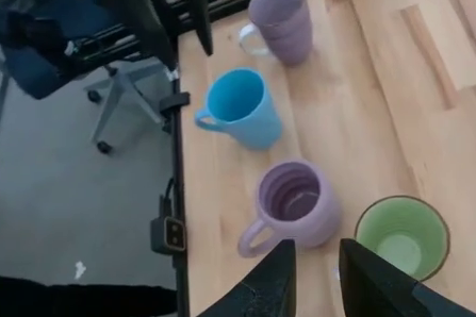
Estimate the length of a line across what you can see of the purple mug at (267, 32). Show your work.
Actual span ≈ 11.0 cm
Edge pixels: (240, 32), (312, 32)
Apparent span = 312 - 240 = 72 px
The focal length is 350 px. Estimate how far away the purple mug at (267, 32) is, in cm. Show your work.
Depth = focal length * actual span / apparent span = 350 * 11.0 / 72 = 53.5 cm
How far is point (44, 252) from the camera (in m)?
1.685
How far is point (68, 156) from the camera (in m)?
1.876
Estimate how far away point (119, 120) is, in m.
1.853
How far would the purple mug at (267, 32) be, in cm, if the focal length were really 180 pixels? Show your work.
Depth = focal length * actual span / apparent span = 180 * 11.0 / 72 = 27.5 cm
